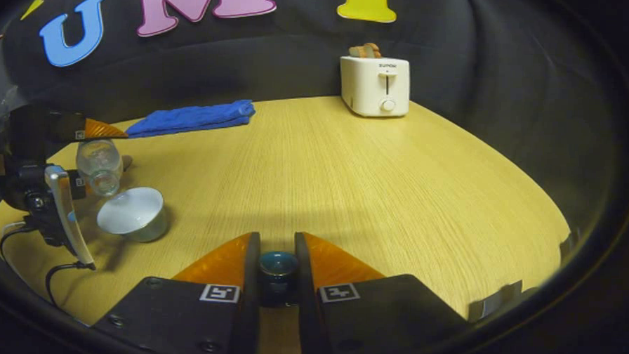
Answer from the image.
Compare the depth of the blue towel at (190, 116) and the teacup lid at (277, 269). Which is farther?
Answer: I think the blue towel.
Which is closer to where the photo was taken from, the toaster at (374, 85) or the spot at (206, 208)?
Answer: Closer: the spot at (206, 208)
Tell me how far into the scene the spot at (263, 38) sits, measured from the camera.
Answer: Estimated at 471mm.
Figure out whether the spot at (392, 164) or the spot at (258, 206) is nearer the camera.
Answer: It looks like the spot at (258, 206) is nearer.
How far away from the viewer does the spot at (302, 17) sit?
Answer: I'd estimate 447mm.
